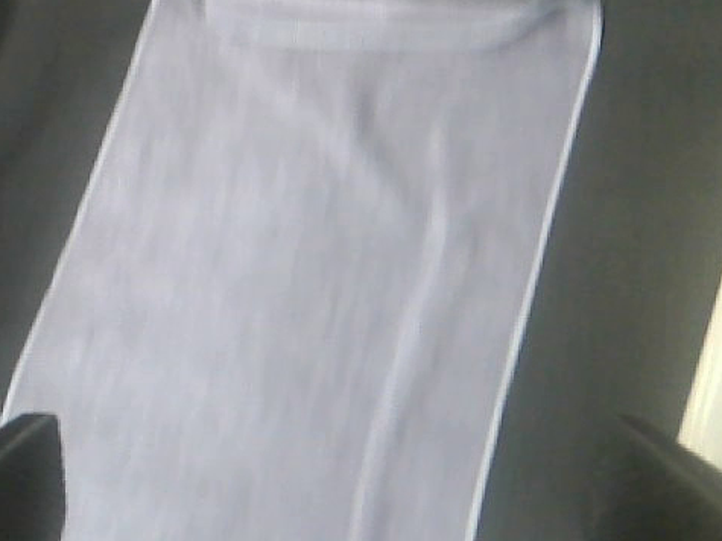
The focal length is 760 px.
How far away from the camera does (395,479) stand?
1.505ft

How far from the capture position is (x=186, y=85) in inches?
21.48

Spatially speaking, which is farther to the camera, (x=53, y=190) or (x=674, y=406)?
(x=53, y=190)

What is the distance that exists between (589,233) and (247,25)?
0.281 meters

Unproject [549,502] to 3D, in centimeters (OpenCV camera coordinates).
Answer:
(10.8, 13.3, 44.4)

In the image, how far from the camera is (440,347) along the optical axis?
473 millimetres

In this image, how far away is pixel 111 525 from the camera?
0.479m

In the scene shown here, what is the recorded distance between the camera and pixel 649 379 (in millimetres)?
451

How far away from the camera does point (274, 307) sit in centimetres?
49.6

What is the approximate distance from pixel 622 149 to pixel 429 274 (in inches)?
5.61

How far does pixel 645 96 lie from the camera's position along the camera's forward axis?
0.491 meters

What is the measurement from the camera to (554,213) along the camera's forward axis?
0.482 m

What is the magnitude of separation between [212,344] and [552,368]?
0.707 feet

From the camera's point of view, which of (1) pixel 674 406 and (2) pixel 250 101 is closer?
(1) pixel 674 406

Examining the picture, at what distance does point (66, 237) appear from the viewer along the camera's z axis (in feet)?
1.746

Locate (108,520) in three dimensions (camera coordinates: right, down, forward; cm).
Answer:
(-16.1, 15.9, 48.0)

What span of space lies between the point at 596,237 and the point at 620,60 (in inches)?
4.71

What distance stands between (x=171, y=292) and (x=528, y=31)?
0.296 metres

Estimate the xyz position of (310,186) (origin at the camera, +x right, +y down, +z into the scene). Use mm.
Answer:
(-34, -57, 512)

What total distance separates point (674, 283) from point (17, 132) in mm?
464
